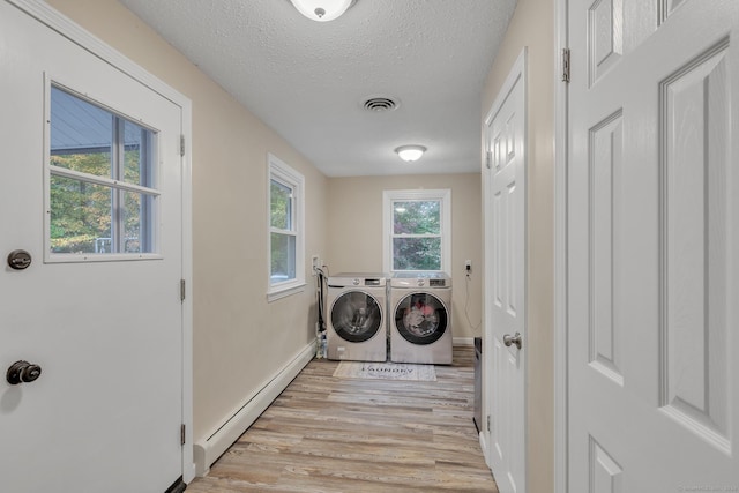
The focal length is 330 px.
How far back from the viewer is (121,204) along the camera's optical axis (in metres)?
1.41

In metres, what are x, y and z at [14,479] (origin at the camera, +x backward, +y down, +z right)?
(-1.03, 0.71, -1.09)

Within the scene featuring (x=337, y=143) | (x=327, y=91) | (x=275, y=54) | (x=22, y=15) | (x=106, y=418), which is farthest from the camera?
(x=337, y=143)

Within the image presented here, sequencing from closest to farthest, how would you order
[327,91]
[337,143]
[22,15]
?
[22,15], [327,91], [337,143]

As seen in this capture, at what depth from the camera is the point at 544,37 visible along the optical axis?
110 centimetres

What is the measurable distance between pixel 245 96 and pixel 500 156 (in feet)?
5.47

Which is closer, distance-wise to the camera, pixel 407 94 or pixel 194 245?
pixel 194 245

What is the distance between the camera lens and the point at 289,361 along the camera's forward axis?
10.5ft

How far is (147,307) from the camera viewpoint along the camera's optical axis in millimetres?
1510

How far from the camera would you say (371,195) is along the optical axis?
466cm

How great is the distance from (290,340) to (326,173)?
2268 millimetres

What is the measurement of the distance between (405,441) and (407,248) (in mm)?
2815

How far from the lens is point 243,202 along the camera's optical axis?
7.85 feet

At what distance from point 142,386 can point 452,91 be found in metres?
2.33

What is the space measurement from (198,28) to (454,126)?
6.32ft

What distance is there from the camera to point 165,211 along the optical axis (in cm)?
161

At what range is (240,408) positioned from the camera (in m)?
2.29

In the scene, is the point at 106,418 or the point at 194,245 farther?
the point at 194,245

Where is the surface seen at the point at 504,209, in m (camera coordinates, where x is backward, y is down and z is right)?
(-1.63, -0.18, 0.65)

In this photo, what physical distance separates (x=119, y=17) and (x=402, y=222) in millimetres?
3685

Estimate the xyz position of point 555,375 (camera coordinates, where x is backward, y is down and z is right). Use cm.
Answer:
(-98, 38, 55)

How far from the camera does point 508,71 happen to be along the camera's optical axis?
5.01ft
